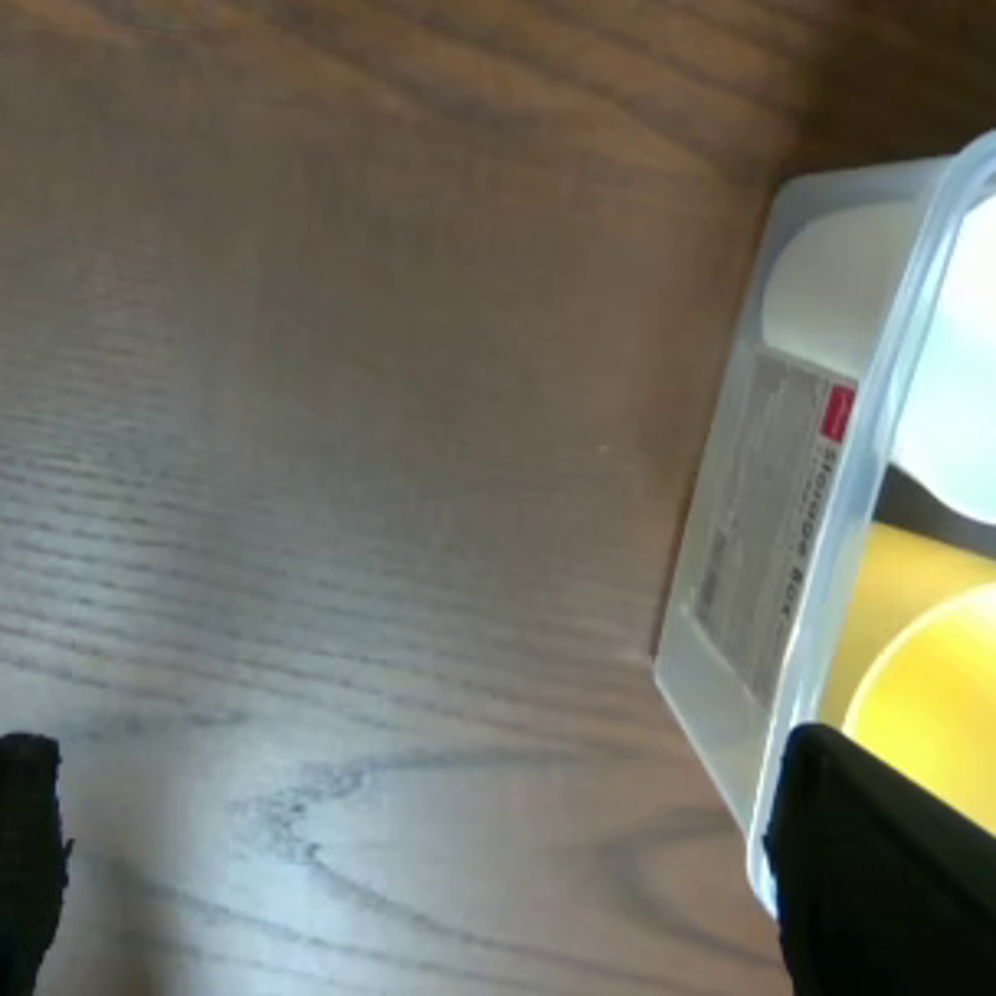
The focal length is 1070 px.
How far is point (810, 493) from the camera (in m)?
0.24
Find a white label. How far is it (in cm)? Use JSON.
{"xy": [797, 401], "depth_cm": 25.6}
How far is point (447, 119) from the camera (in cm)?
28.8
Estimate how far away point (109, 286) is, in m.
0.29
